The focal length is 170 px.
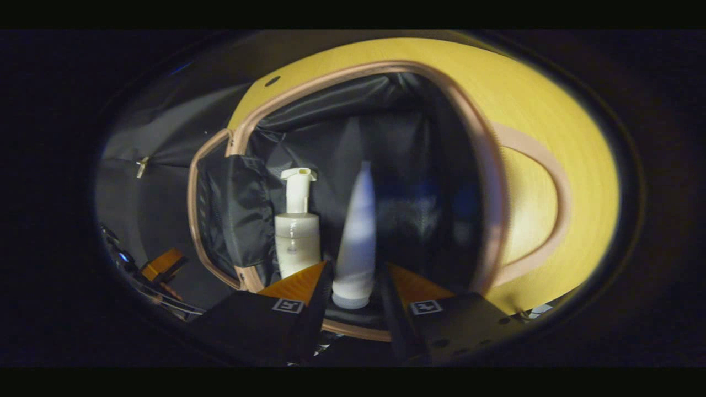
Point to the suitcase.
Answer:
(552, 110)

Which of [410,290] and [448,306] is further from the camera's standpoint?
[410,290]

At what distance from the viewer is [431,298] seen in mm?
81

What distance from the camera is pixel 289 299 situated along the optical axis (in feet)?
0.272

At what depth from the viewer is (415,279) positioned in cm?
11.3

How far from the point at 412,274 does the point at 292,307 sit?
97 millimetres

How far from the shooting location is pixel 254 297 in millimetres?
71

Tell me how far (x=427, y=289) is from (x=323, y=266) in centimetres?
9.6

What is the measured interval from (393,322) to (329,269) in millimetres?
87

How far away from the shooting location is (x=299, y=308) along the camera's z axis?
7.0cm

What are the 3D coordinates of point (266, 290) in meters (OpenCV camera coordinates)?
(-0.060, 0.061, 0.089)

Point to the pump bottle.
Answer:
(298,237)

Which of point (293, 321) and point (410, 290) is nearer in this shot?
point (293, 321)

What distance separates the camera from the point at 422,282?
0.347ft

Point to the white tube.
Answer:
[356, 231]

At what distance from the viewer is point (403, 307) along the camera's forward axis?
0.075 m

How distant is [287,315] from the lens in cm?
6.1

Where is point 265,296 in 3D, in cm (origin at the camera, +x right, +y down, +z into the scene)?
(-5.2, 5.7, 7.4)

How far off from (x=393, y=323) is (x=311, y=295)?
0.055 m
